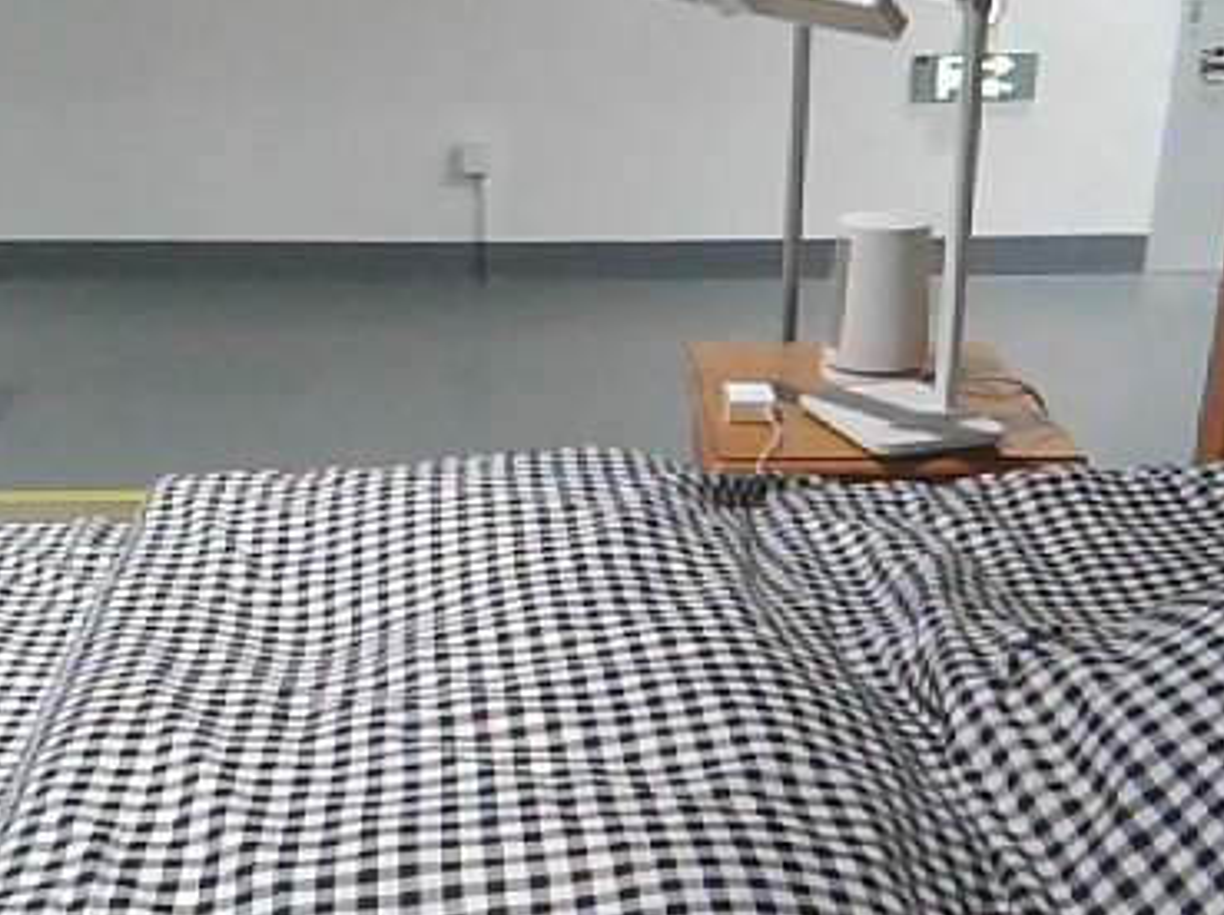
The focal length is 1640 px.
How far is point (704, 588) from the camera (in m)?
1.167
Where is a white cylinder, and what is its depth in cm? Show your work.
Location: (890, 250)
Edges: (873, 371), (891, 216)
Span in pixels = sqrt((891 - 873)^2 + (371 - 216)^2) = 156 px
True span: about 17.6 cm
Distance from the camera = focal length * true span / span in pixels = 1640 * 17.6 / 156 = 185.0 cm
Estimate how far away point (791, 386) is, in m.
1.904
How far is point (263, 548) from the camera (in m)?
1.289
